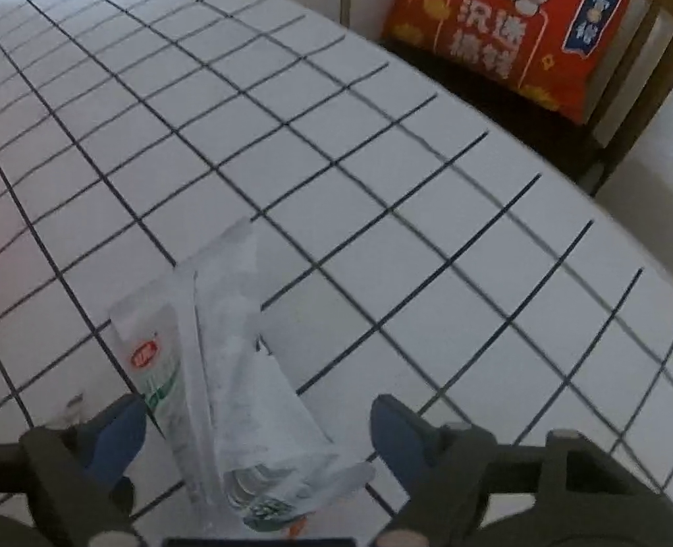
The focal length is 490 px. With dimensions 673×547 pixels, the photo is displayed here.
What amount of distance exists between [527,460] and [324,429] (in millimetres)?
111

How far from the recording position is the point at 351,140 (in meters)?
0.250

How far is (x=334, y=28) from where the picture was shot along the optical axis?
301 mm

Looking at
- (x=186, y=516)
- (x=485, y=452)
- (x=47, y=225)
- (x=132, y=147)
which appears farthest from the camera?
(x=132, y=147)

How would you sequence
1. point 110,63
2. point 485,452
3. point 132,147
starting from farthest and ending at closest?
point 110,63, point 132,147, point 485,452

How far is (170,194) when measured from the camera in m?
0.227

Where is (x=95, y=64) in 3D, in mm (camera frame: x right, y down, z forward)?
(-156, -143, 278)

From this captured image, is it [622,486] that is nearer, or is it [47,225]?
[622,486]

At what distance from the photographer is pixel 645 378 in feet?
0.646

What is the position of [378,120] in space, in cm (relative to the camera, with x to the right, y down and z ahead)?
(2.4, -8.3, 25.9)

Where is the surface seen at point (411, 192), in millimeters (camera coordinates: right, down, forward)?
(37, -39, 236)

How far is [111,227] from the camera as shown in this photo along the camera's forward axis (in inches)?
8.54

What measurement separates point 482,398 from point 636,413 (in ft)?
0.267

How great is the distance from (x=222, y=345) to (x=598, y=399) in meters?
0.163

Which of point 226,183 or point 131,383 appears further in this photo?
point 226,183

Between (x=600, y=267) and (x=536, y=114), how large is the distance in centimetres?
59.9

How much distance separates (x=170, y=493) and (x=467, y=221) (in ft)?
0.584

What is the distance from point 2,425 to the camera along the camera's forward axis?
0.166 meters

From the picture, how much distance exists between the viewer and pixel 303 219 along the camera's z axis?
225 mm

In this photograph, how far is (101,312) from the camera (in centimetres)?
19.5

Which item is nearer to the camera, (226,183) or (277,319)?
(277,319)

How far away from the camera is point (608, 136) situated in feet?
2.331
